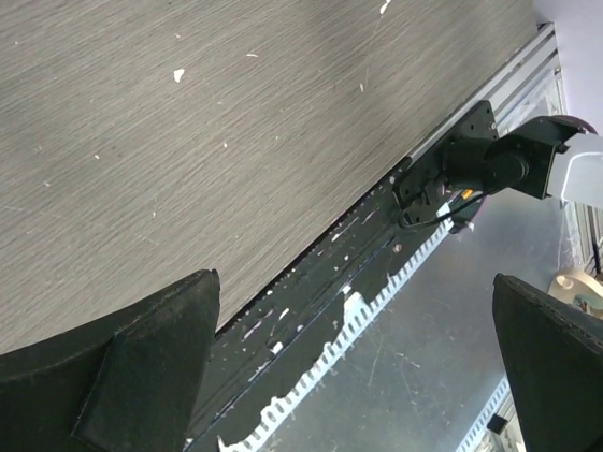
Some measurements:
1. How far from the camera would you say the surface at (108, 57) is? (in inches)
12.8 in
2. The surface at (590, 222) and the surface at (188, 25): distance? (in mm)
864 mm
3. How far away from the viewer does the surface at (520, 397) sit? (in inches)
4.5 in
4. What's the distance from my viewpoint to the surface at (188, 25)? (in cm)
35.2 cm
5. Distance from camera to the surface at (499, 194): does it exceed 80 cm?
No
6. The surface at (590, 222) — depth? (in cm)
87.7 cm
